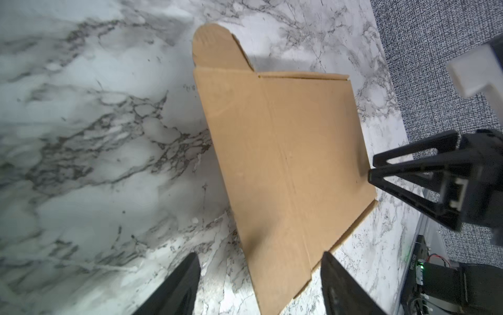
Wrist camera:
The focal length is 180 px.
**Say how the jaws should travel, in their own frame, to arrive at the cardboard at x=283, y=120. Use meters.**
Move the gripper 0.020 m to the right, 0.053 m up and 0.069 m forward.

